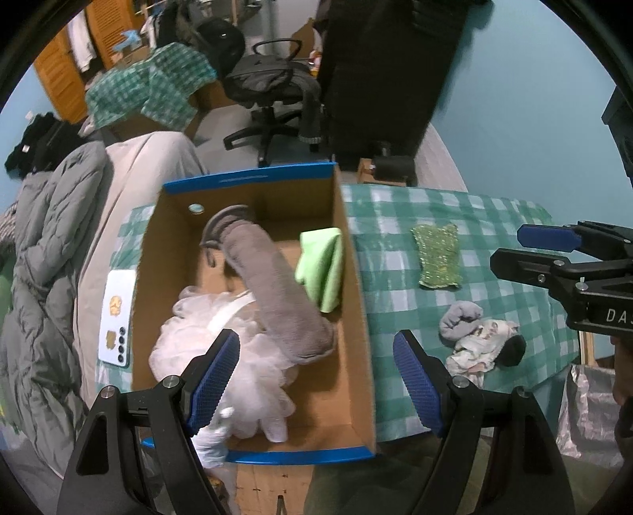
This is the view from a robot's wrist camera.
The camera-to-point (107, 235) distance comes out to 619 millimetres.
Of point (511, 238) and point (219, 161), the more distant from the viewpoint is point (219, 161).
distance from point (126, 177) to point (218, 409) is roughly 1014 millimetres
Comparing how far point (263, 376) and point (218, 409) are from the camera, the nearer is point (218, 409).
